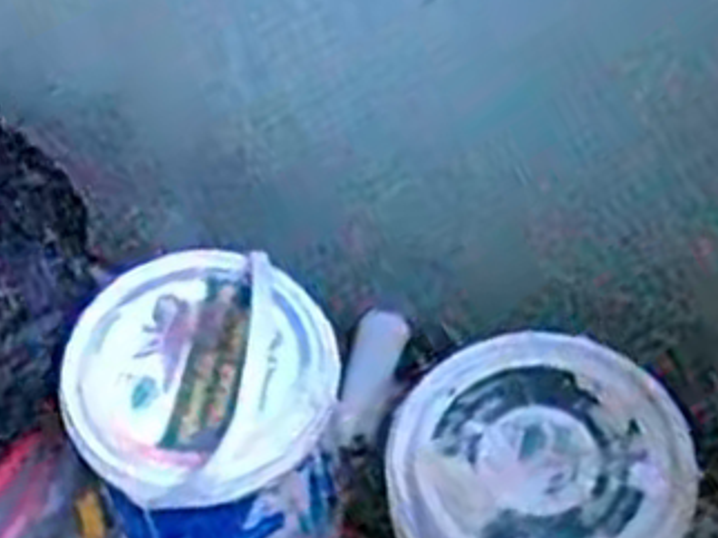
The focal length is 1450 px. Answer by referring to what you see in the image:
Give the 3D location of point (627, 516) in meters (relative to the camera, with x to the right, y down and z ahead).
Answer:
(0.156, 0.145, 0.881)

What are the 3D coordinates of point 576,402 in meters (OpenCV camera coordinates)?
(0.134, 0.083, 0.925)

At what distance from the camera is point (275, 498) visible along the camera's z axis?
3.378 feet

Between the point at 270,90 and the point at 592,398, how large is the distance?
1.135 ft

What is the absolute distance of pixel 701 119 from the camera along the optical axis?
3.150 feet

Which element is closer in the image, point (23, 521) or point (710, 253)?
point (710, 253)

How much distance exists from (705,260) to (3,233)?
0.541 metres

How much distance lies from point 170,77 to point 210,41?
0.160ft

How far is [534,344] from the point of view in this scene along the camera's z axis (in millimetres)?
953

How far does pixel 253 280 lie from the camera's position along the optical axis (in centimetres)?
97.1

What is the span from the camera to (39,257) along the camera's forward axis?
114.6 centimetres

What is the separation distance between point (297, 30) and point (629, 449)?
1.270 ft

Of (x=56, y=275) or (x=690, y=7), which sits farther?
(x=56, y=275)

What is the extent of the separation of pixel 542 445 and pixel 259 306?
0.203 m

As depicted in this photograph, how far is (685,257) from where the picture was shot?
97.3 centimetres

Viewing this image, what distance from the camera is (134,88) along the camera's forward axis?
3.707ft

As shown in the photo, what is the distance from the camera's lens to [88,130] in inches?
45.13

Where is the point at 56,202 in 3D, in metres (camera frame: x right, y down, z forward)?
(-0.242, -0.053, 1.147)

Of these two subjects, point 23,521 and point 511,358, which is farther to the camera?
point 23,521

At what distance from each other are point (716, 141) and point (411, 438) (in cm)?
27.4

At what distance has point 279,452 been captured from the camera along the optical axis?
94.3 cm
